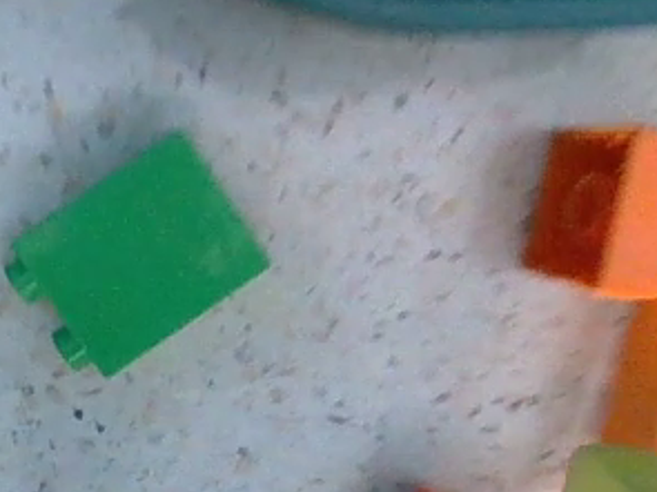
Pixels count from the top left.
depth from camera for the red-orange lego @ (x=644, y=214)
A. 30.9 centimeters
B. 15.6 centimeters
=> B.
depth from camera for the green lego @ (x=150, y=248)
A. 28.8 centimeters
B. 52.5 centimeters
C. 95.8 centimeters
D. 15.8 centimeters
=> D.
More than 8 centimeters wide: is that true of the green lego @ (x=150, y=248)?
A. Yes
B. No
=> B.
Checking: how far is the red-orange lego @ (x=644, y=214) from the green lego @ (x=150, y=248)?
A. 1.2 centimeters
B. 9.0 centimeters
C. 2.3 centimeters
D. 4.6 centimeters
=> B.
